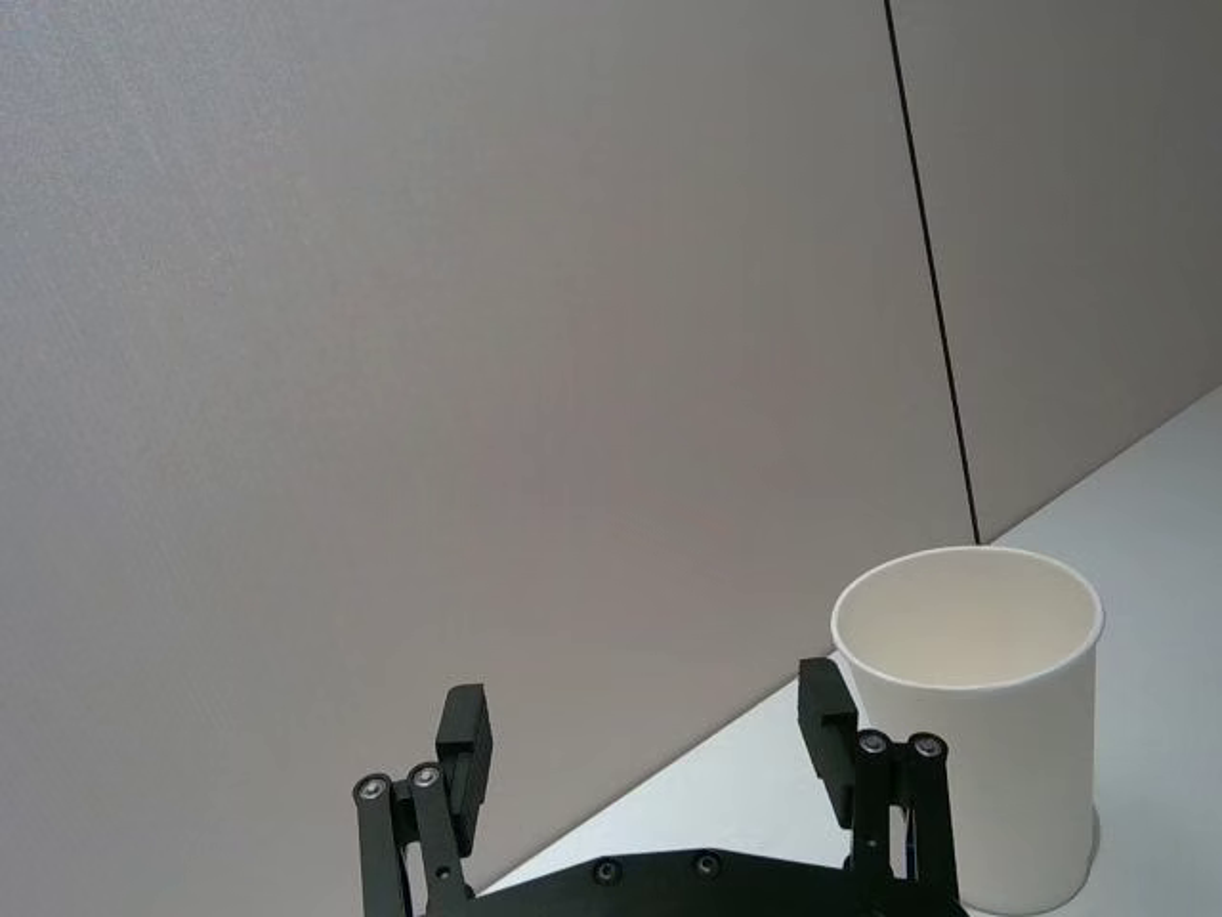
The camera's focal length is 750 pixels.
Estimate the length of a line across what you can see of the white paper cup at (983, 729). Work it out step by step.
True size ~ 7.1 cm
Edges: (874, 725), (1093, 734)
Apparent size = sqrt((1093 - 874)**2 + (734 - 725)**2) = 219 px
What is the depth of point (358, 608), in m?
0.31
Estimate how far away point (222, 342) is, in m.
0.28
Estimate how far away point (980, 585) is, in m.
0.29
